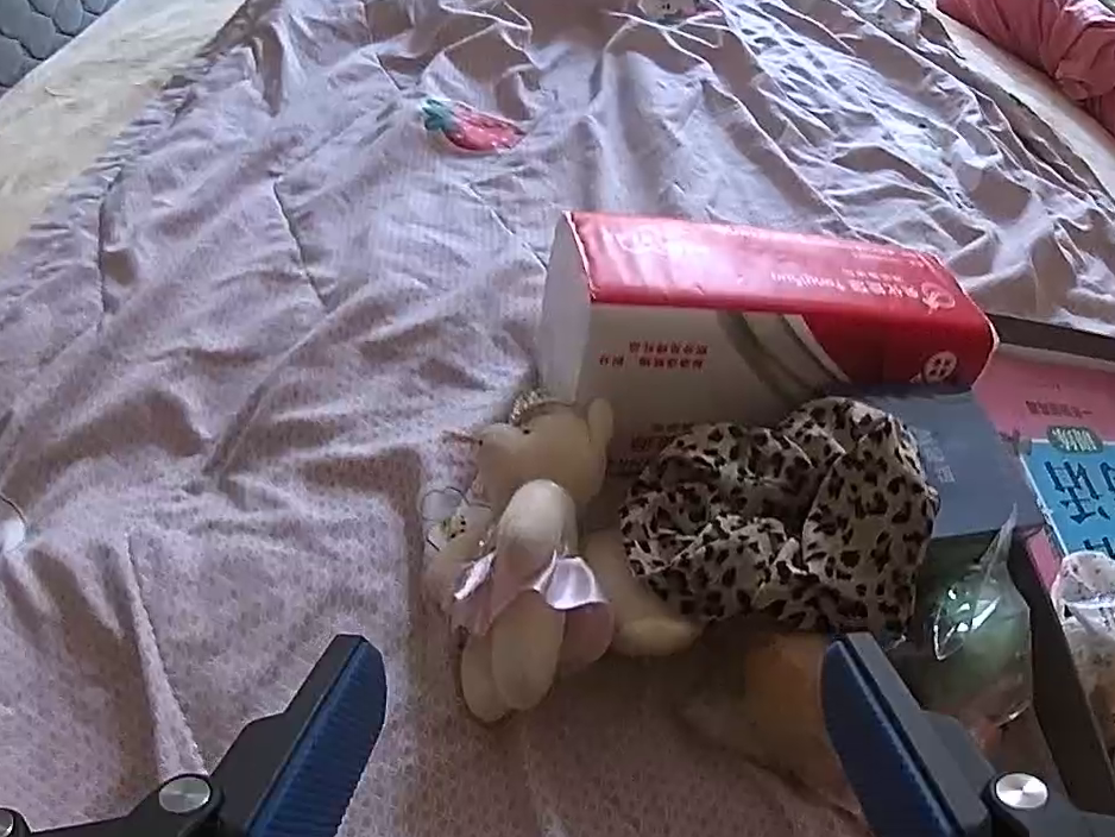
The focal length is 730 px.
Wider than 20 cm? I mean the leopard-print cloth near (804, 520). Nope
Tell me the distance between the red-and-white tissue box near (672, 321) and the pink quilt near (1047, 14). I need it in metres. 1.136 m
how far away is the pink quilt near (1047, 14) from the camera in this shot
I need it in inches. 34.0 in
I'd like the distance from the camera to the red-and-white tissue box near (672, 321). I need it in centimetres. 24.4 cm
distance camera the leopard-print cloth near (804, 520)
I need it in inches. 9.2 in
